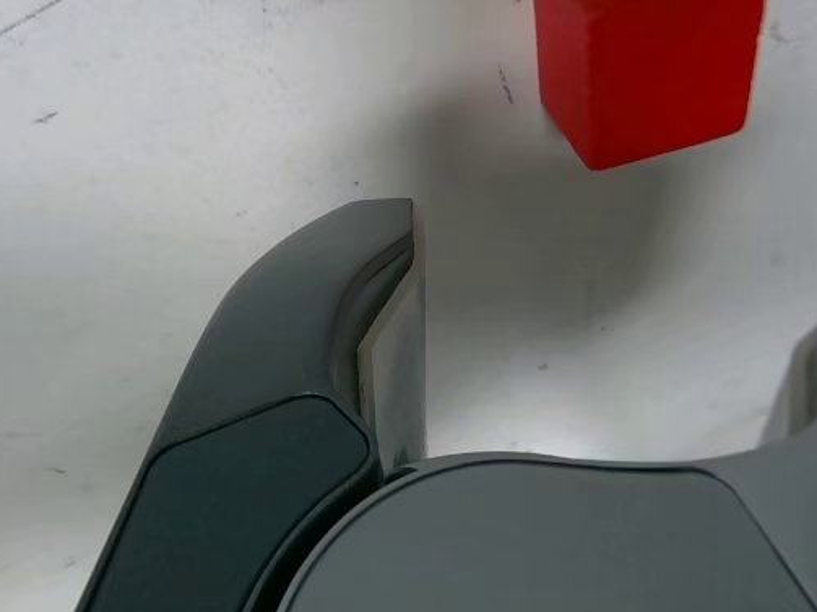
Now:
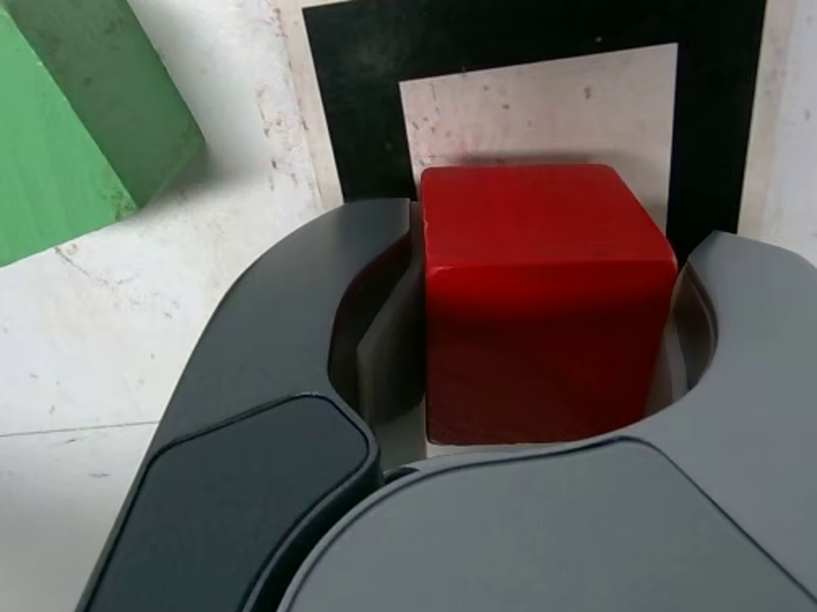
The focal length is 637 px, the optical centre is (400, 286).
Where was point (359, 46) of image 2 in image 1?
out of view
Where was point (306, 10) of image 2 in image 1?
out of view
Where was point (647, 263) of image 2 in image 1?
moved
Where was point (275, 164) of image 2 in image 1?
out of view
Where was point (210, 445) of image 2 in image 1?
on the gripper
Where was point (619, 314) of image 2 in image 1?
moved
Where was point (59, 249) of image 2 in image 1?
out of view
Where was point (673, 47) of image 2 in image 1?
out of view
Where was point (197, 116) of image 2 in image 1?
out of view
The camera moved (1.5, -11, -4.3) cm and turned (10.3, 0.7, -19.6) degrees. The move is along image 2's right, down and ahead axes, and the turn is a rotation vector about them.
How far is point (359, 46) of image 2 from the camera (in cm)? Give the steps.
Same point in image 1: out of view, so can't triangulate
Estimated depth: about 13.7 cm
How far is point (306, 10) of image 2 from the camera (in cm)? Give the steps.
Same point in image 1: out of view, so can't triangulate
Estimated depth: about 13.3 cm
